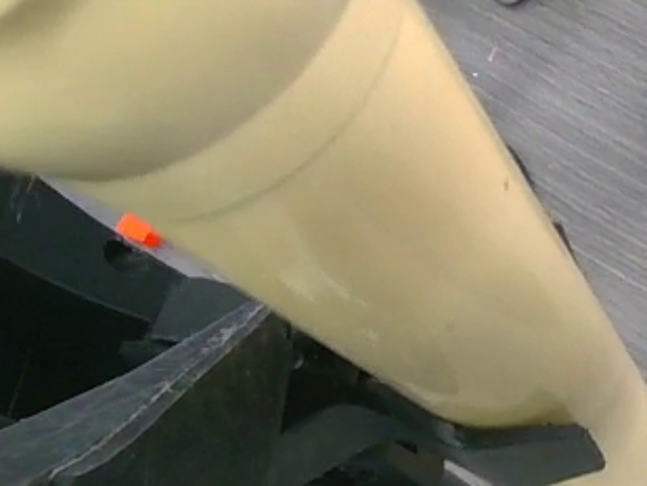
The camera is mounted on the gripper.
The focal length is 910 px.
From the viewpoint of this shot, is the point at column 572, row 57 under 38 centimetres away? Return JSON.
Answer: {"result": false}
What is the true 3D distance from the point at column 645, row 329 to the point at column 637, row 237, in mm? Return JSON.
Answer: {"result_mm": 53}
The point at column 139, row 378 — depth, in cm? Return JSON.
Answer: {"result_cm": 11.5}
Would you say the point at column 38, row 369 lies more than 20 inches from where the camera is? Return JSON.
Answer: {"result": false}
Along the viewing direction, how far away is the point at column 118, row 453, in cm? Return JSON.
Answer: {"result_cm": 9.4}
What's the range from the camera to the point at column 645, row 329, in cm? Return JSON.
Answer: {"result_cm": 44.4}
